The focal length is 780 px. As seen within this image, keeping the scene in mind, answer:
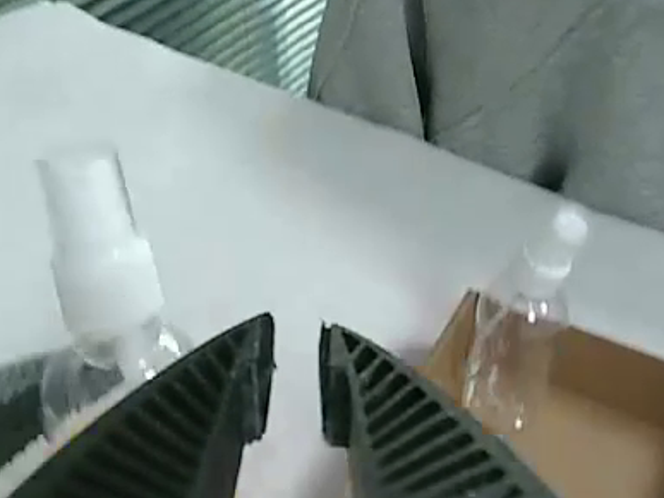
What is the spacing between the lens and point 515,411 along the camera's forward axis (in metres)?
0.415

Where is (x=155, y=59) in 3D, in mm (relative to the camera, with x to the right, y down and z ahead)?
(-152, -163, 657)

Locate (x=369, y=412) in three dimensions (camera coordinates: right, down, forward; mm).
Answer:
(5, 23, 111)

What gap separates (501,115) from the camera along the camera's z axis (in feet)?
1.647

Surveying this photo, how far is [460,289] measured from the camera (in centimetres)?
48.5

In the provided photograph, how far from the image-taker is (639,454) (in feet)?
1.346

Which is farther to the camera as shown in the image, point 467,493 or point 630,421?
point 630,421

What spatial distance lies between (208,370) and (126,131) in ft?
1.654

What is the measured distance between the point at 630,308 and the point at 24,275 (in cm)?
37.4

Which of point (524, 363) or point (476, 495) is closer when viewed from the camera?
point (476, 495)

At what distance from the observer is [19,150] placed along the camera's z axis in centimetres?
57.5

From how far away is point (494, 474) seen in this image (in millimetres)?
95

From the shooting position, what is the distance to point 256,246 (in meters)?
0.509

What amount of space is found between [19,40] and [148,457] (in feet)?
2.195

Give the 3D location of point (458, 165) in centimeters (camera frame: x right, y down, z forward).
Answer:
(9.0, -5.9, 55.4)

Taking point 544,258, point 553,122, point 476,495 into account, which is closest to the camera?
point 476,495

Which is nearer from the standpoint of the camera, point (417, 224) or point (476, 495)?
point (476, 495)

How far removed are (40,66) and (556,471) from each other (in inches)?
20.28

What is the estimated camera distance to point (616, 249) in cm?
50.1

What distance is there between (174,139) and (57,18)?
0.738ft

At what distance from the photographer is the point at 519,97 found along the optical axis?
0.484 meters

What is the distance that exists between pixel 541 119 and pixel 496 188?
68 millimetres

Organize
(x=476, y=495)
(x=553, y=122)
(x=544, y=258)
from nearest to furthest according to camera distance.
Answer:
(x=476, y=495)
(x=544, y=258)
(x=553, y=122)
